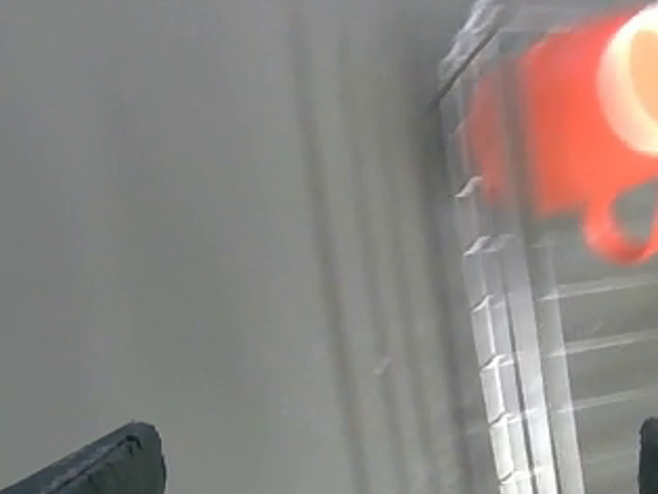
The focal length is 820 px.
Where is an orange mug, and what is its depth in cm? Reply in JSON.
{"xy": [625, 93], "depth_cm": 32.7}
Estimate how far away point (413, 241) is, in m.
0.430
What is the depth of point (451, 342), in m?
0.436
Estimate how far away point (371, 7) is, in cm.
42.7
